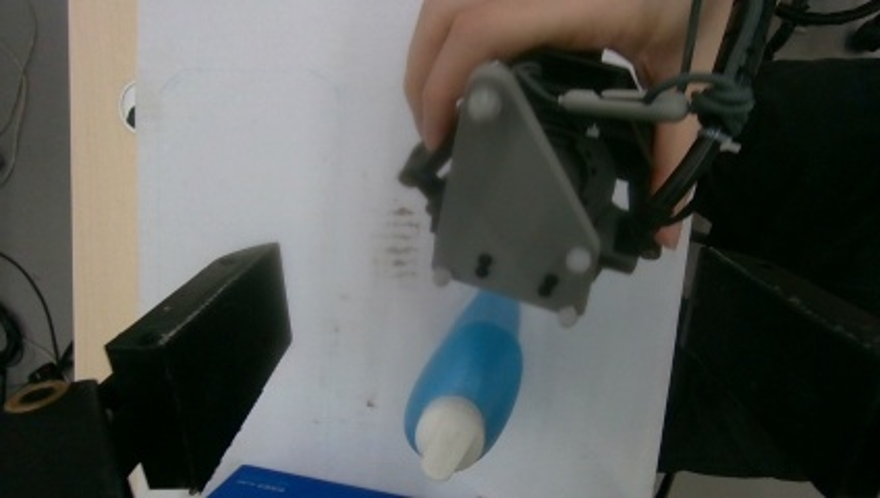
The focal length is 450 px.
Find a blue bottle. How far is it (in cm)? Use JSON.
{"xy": [463, 399], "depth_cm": 21.8}
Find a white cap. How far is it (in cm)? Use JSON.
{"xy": [451, 432], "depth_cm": 20.5}
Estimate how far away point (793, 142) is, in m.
0.436
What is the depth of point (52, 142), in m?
1.362
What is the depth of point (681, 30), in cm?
16.8
